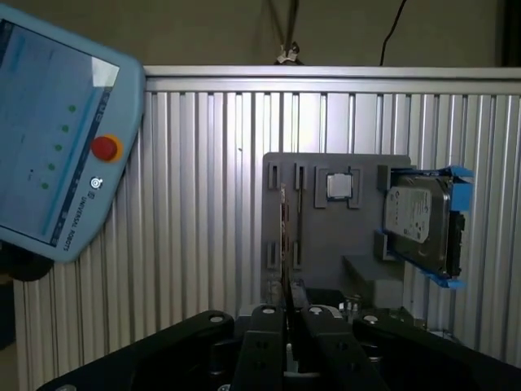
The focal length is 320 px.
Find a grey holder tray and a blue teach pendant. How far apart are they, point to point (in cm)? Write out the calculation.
Grey holder tray: at (326, 236), depth ≈ 45.6 cm
Blue teach pendant: at (58, 146), depth ≈ 42.7 cm
Gap across the image ≈ 38.5 cm
Depth gap = 45.6 - 42.7 = 2.9 cm
Distance = √(gap across the image² + depth gap²) = √(38.5² + 2.9²) = 38.6 cm
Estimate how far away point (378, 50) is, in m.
1.14
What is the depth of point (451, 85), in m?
0.45
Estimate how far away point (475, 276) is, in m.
0.47
